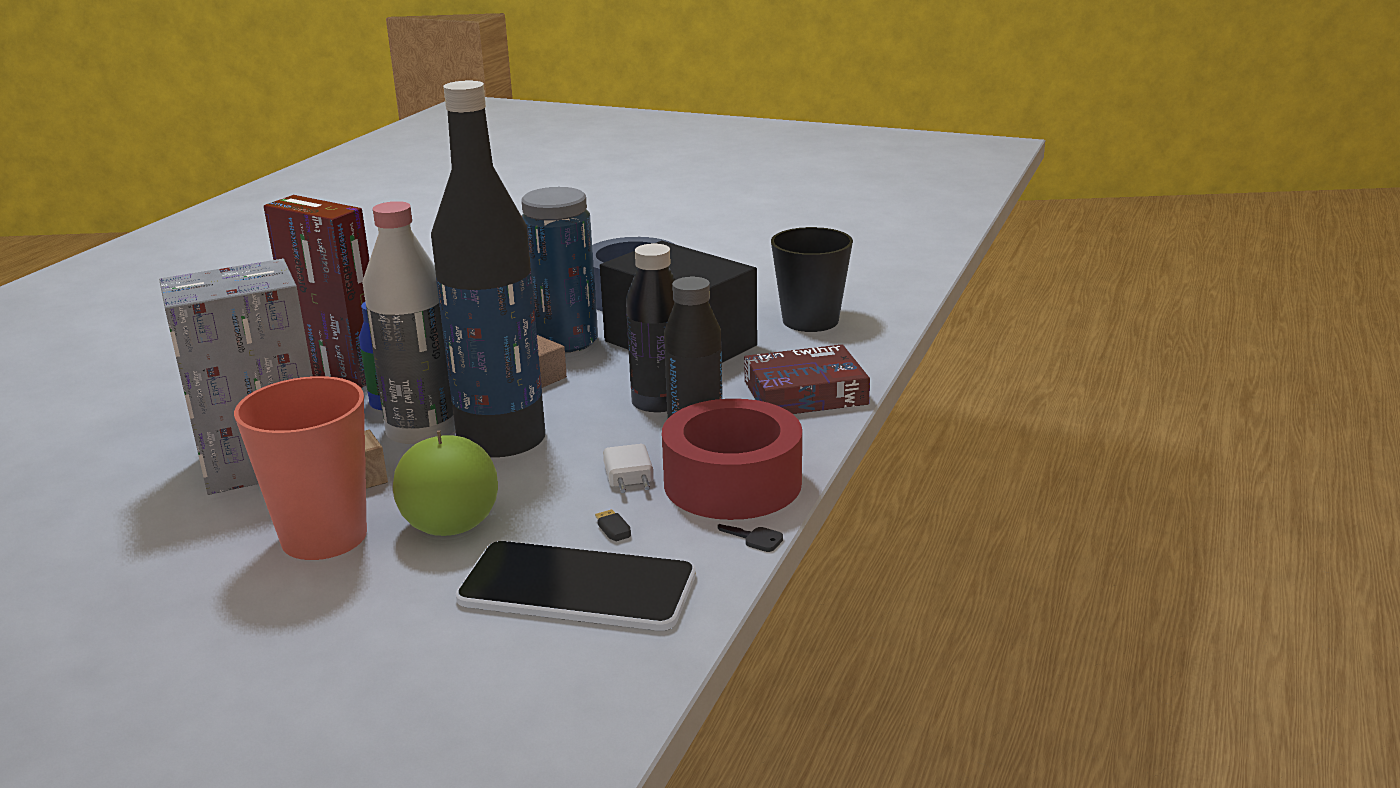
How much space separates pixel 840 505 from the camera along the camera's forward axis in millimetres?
2330

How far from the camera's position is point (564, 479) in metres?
1.022

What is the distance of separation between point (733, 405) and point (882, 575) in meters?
1.172

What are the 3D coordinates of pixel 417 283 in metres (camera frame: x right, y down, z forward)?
(-0.229, -0.089, 1.026)

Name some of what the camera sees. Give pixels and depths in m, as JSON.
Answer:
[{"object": "key", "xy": [756, 537], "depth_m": 0.931}, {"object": "cup", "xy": [309, 462], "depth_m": 0.881}]

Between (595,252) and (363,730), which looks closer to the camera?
(363,730)

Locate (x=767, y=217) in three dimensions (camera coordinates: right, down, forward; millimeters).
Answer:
(85, -223, 1601)

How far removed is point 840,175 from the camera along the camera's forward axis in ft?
5.761

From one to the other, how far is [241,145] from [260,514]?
3.057 m

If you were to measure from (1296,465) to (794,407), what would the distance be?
1684 millimetres

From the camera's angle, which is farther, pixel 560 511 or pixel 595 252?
pixel 595 252

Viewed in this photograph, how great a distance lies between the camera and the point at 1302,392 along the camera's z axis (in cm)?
269.2

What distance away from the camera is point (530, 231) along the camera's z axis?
1190 millimetres

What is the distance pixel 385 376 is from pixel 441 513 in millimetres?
193

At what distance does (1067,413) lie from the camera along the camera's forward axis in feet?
8.639

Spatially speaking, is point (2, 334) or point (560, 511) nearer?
point (560, 511)

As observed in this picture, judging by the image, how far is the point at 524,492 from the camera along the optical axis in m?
1.006

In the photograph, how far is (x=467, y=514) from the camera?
92.2 cm
